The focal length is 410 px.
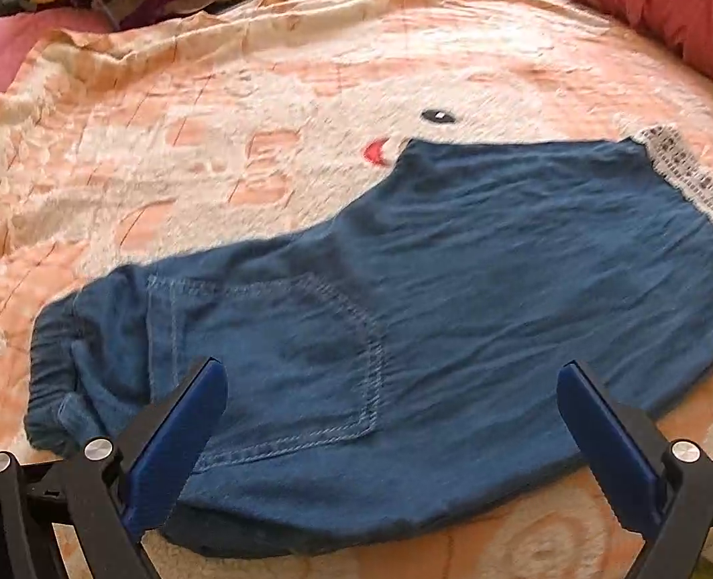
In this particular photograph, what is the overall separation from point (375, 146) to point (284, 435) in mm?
246

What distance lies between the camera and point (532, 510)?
155mm

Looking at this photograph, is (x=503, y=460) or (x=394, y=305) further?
(x=394, y=305)

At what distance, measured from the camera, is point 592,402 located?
8.5 centimetres

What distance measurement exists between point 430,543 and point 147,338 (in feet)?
0.510

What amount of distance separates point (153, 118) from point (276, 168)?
0.192m

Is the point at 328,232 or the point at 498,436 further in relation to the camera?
the point at 328,232

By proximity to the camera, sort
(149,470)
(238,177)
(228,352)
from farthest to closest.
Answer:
(238,177) > (228,352) > (149,470)

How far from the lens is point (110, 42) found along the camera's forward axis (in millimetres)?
425

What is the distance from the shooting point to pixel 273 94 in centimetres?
39.5

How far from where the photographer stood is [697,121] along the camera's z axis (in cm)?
35.9

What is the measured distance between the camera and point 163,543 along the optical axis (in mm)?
150

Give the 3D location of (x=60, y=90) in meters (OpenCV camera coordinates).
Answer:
(-0.399, -0.245, 0.390)

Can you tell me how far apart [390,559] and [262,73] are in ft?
1.574

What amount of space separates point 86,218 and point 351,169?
0.233m

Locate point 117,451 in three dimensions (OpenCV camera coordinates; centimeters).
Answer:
(-5.0, 3.5, 7.1)

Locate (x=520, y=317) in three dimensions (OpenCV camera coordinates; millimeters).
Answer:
(87, 16, 208)

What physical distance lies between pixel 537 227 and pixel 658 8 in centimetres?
66.4

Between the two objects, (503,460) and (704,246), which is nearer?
(503,460)

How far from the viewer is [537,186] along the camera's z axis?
10.61 inches

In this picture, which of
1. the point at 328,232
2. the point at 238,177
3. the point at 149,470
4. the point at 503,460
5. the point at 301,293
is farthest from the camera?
the point at 238,177

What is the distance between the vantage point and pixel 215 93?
0.406 meters

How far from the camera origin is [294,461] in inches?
6.36
